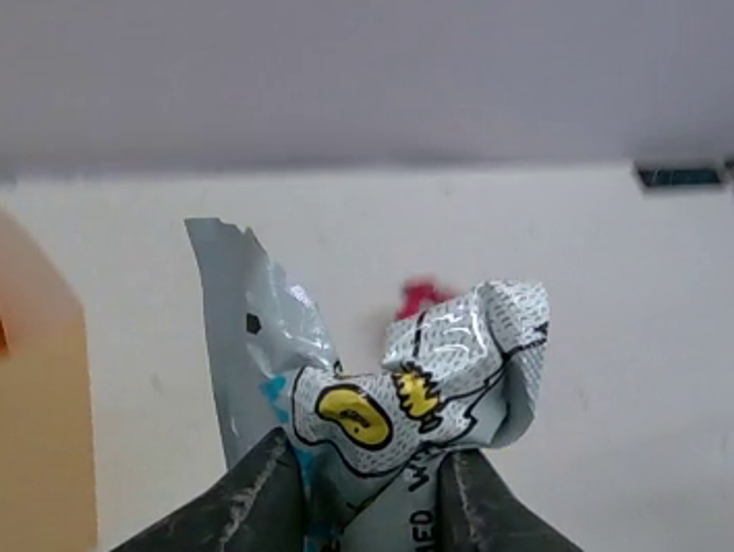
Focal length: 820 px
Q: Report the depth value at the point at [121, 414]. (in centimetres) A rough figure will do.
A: Maybe 52 centimetres.
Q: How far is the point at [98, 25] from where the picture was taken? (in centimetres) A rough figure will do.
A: Depth: 52 centimetres.
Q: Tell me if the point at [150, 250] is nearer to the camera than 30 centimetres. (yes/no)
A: No.
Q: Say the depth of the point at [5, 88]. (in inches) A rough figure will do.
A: I'd estimate 21 inches.
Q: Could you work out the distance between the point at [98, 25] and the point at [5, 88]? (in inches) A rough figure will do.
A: 3 inches
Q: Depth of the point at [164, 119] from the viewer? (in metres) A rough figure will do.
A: Approximately 0.60 metres.
